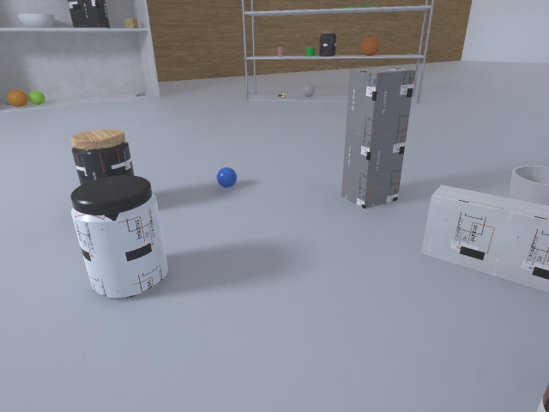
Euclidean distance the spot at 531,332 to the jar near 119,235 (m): 0.42
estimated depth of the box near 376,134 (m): 0.56
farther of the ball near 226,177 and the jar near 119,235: ball
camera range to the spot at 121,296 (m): 0.39
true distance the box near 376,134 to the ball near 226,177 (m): 0.28
